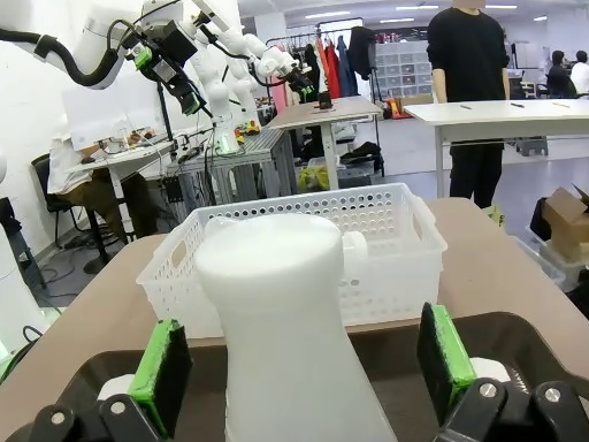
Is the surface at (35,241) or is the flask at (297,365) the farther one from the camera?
surface at (35,241)
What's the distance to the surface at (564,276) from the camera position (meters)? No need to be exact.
1.5
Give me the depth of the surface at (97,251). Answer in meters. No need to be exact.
3.3
